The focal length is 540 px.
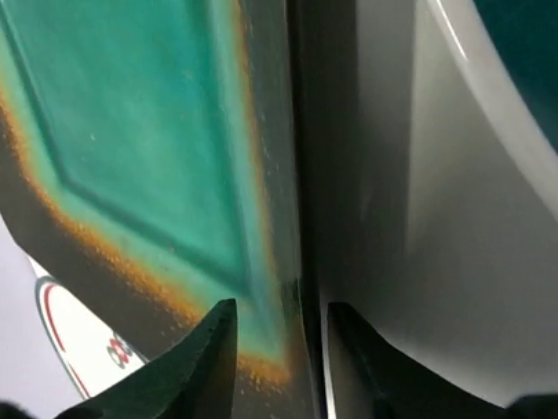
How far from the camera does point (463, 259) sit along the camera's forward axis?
0.114 metres

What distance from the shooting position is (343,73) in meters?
0.115

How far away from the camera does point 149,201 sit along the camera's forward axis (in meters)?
0.180

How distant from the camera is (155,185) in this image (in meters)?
0.173

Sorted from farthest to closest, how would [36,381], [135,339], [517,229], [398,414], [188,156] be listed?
[36,381] > [135,339] > [188,156] > [517,229] > [398,414]

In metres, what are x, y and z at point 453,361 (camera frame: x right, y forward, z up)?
(0.043, 0.129, -0.037)

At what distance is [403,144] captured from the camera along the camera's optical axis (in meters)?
0.113

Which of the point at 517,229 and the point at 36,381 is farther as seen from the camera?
the point at 36,381

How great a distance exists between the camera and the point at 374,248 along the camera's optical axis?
0.132 m

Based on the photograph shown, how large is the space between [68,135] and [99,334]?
0.180m

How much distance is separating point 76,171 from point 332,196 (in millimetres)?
121

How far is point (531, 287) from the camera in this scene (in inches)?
4.14

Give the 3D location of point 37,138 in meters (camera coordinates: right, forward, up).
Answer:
(-0.098, 0.223, 0.029)

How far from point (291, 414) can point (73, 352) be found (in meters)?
0.314

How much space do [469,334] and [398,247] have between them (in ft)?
0.084

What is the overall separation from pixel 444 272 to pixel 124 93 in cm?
10.4

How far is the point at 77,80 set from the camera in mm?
179

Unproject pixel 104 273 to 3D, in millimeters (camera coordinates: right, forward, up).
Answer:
(-76, 235, -28)

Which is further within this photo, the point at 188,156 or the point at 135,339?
the point at 135,339

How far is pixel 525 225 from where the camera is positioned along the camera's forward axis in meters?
0.100

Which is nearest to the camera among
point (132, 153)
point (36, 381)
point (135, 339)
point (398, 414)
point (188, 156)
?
point (398, 414)

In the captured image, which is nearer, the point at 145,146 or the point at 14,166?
the point at 145,146

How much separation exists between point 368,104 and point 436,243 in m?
0.033
